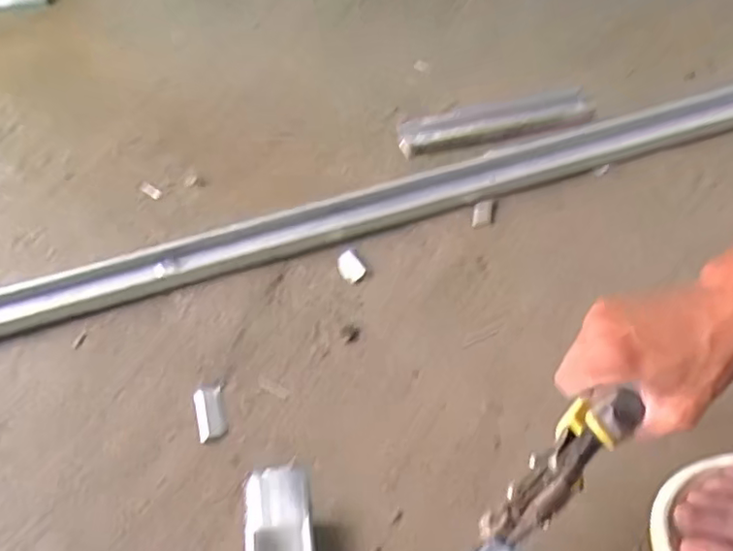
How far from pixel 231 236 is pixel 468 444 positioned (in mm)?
337

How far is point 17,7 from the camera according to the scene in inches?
48.46

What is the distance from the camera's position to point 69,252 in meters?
0.684

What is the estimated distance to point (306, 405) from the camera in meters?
0.559

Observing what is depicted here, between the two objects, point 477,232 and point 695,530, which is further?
point 477,232

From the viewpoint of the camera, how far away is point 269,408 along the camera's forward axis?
55.8cm

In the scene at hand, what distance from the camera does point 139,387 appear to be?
58.0 centimetres

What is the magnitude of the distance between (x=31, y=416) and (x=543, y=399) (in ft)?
1.517

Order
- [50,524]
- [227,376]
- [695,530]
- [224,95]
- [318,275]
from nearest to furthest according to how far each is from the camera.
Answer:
[695,530]
[50,524]
[227,376]
[318,275]
[224,95]

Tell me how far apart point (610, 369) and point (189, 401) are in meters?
0.367

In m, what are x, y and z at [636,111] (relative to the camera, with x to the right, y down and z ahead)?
(0.328, -0.200, 0.753)

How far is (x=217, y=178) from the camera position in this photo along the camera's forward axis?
81.9cm

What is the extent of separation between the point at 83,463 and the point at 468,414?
1.101ft

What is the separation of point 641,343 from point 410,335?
26.0 centimetres

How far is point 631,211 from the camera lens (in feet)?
2.233

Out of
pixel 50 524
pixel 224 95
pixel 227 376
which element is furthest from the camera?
pixel 224 95

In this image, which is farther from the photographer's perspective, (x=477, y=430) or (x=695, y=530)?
(x=477, y=430)

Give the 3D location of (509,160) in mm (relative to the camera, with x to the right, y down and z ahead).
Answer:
(166, -133, 717)

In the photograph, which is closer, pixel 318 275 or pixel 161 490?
pixel 161 490

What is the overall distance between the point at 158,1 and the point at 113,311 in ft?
2.984

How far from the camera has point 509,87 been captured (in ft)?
3.899

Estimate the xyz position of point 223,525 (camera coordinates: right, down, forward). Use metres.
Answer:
(-0.114, 0.199, 0.490)

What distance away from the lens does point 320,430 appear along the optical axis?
1.774 ft
